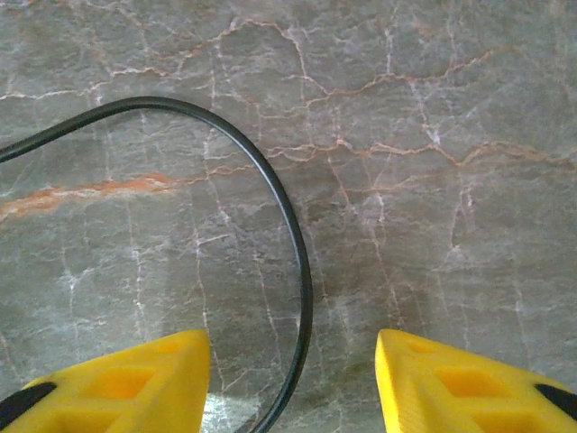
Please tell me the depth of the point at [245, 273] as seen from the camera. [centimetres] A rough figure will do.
Estimated at 10 cm.
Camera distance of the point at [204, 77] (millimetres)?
Somewhere near 98 mm.
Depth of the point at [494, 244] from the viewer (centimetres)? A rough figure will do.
Approximately 10 cm.
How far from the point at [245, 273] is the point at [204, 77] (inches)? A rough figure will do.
I get 2 in.
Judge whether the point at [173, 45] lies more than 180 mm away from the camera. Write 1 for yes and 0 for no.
0
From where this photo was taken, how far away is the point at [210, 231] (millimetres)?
100 mm from the camera.
